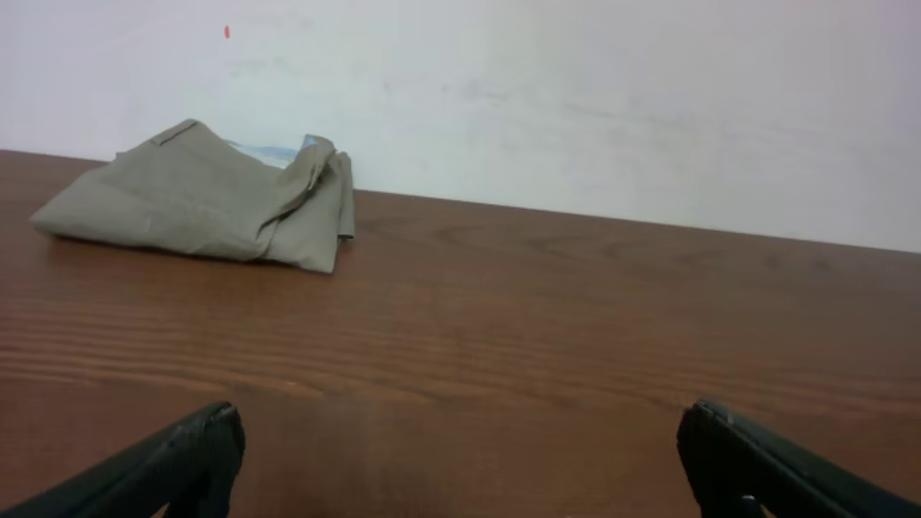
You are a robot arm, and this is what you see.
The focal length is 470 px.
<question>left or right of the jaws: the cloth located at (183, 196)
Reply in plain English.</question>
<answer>Aligning the TCP with the cloth located at (183, 196) requires a shift to the left.</answer>
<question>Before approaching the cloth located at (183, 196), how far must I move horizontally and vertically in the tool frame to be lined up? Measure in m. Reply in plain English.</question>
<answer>To line the gripper up with the cloth located at (183, 196) in its own frame, it should move 0.249m left and 0.059m down.</answer>
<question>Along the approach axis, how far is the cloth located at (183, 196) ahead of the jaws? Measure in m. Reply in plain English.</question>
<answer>The axial distance from the jaws to the cloth located at (183, 196) is 0.324m.</answer>
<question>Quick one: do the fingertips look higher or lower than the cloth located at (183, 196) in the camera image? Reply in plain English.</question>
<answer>In the camera image, the fingertips appear lower than the cloth located at (183, 196).</answer>
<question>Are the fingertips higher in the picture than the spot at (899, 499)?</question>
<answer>Yes.</answer>
